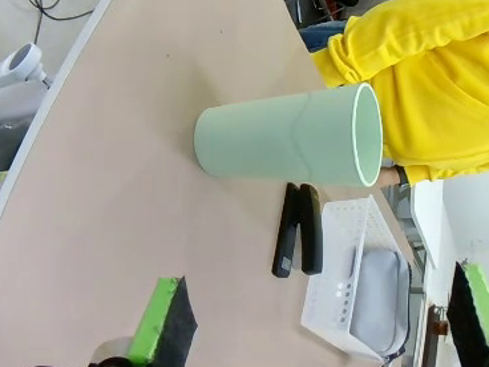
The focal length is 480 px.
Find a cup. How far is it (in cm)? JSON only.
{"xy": [318, 136], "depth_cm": 37.9}
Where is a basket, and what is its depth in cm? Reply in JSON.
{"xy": [356, 229], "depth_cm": 67.9}
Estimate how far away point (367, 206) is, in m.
0.69
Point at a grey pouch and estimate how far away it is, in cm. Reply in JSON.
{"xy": [380, 309], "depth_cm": 75.7}
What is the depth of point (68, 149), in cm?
31.3
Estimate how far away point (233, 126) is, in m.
0.42
